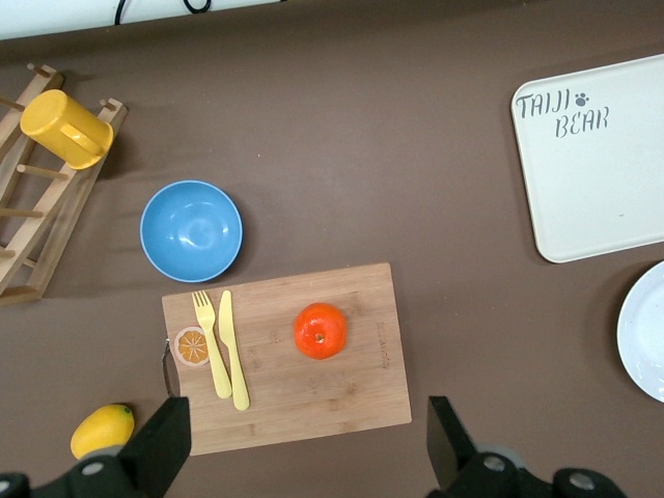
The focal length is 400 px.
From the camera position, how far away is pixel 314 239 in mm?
585

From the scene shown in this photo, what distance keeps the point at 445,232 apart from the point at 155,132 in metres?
0.445

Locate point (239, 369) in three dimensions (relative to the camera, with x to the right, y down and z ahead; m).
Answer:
(-0.138, 0.167, 0.575)

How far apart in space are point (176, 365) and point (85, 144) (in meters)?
0.317

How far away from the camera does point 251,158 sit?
0.580 meters

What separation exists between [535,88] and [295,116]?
1.158ft

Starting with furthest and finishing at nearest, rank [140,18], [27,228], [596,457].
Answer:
[596,457], [140,18], [27,228]

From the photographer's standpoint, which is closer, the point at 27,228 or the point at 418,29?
the point at 27,228

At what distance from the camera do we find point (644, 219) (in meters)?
0.590

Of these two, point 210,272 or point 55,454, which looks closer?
point 210,272

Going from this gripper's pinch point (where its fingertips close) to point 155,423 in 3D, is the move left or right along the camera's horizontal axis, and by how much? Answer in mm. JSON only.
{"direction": "left", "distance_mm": 47}

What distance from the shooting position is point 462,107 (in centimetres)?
58.1

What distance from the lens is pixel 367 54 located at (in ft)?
1.892

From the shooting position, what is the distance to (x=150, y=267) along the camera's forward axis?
0.583 meters

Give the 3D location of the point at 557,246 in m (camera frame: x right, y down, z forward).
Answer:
(0.328, -0.010, 0.589)

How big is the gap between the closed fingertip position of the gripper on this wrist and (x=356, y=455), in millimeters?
497

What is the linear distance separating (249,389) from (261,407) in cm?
3.2

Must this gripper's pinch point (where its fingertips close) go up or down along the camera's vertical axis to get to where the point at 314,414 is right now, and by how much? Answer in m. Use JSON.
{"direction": "down", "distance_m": 0.171}

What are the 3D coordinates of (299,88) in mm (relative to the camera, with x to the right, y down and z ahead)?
(-52, -237, 577)

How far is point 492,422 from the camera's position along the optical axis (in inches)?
23.55

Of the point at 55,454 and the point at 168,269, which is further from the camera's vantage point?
the point at 55,454

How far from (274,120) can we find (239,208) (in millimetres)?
135

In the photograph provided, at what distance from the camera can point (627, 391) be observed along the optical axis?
23.63 inches

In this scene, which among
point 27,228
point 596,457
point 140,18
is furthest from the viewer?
point 596,457

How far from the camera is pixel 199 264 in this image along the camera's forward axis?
0.565 metres

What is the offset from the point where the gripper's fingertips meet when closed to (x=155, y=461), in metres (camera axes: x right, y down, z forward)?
(-0.045, 0.001, -0.043)

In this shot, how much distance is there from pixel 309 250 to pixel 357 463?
326mm
